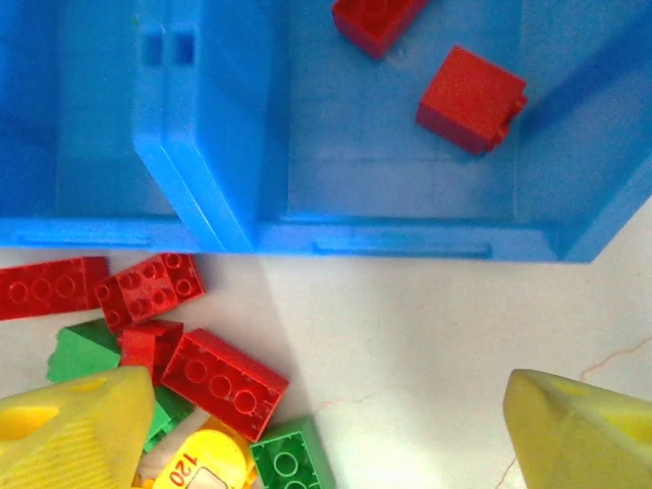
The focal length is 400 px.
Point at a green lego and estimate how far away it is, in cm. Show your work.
Position in the image: (87, 350)
Edge pixels: (49, 358), (116, 340)
Apparent size = sqrt((116 - 49)^2 + (358 - 340)^2) = 69 px
Physical size ≈ 3.8 cm
Distance from the camera = focal length * physical size / apparent size = 400 * 3.8 / 69 = 22.0 cm
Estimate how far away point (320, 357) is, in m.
0.232
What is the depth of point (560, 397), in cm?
7.5
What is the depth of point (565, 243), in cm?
15.5
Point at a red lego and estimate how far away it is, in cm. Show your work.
Position in the image: (220, 379)
Edge pixels: (175, 352), (272, 412)
Apparent size = sqrt((272 - 175)^2 + (412 - 352)^2) = 114 px
Physical size ≈ 6.3 cm
Distance from the camera = focal length * physical size / apparent size = 400 * 6.3 / 114 = 22.1 cm
